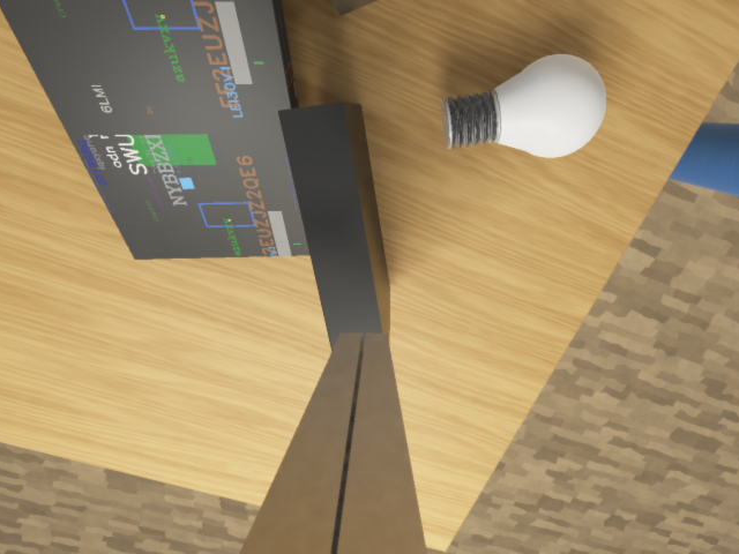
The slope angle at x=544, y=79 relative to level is 46 deg.
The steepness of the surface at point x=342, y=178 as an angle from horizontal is 0 deg.
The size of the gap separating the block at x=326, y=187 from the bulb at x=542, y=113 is 42 millimeters.
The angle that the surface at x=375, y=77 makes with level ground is 0 deg.
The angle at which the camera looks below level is 69 deg.
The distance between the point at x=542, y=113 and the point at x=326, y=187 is 110 millimeters.
